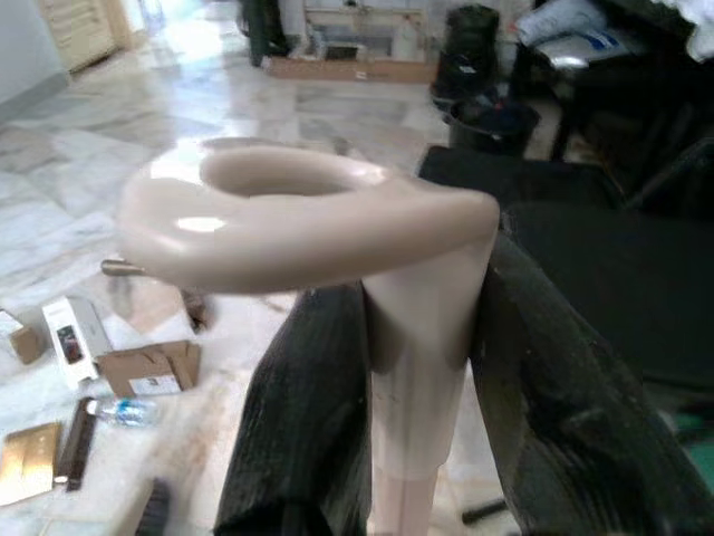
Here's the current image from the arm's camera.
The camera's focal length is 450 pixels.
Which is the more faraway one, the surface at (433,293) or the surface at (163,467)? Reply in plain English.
I'd go with the surface at (163,467).

